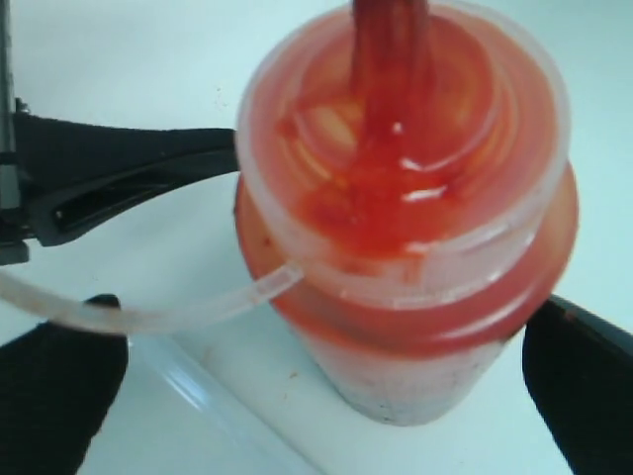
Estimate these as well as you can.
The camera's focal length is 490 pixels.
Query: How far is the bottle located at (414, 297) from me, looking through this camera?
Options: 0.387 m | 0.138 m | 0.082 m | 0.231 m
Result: 0.082 m
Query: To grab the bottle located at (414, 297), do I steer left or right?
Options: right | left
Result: right
